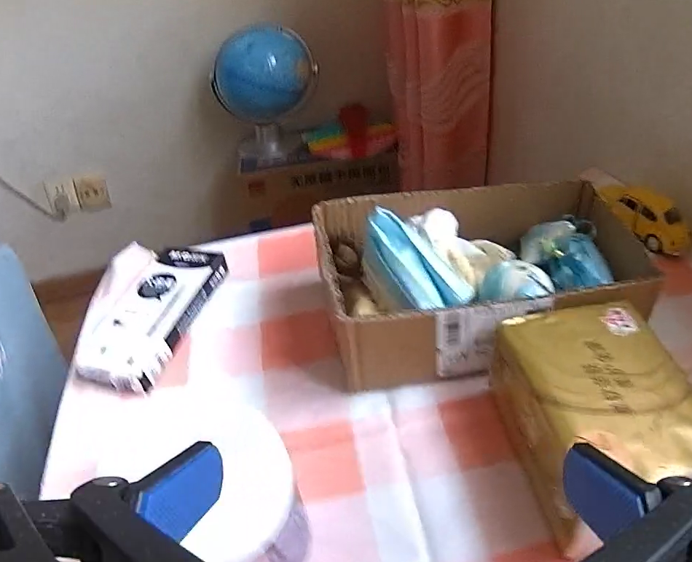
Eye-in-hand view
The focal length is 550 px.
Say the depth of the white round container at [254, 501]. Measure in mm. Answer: Roughly 230 millimeters from the viewpoint.
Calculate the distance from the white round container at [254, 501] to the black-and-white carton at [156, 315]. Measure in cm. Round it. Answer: They're about 23 centimeters apart.
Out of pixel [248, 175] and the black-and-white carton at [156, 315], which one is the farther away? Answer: The more distant is pixel [248, 175].
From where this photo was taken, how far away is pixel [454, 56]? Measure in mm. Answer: That's 842 millimeters.
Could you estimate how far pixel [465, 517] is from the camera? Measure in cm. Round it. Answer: I'd estimate 27 centimeters.
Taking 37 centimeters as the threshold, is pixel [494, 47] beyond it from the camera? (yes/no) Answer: Yes
